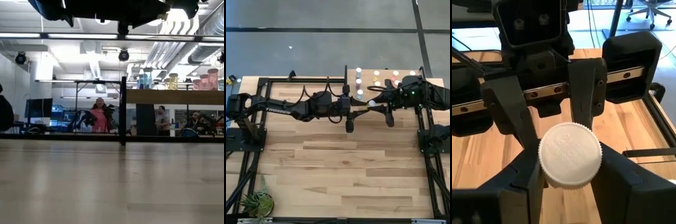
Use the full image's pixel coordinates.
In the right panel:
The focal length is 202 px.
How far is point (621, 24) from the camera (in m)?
3.039
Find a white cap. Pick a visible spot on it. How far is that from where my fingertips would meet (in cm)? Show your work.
Where the fingertips would meet: pixel (568, 146), depth ≈ 10.9 cm
White cap: pixel (569, 154), depth ≈ 8.3 cm
Forward = object depth − fingertip depth = 8.3 − 10.9 = -2.6 cm
Right of the fingertips ≈ -0.2 cm
Down from the fingertips ≈ -0.1 cm
Distance = √(forward² + right² + down²) = √((-2.6)² + (-0.2)² + (-0.1)²) = 2.6 cm
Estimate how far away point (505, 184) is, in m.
0.060
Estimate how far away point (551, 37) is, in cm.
16.5
